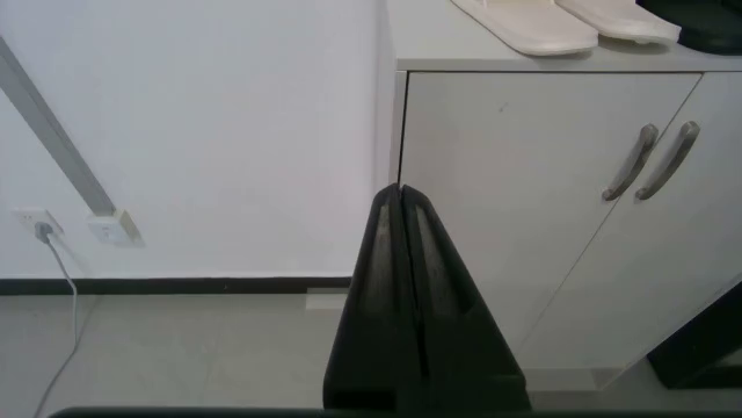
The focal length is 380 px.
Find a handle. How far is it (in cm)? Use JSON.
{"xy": [691, 129], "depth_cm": 30.7}
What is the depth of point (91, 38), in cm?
49.9
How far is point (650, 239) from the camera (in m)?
0.430
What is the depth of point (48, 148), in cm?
58.9
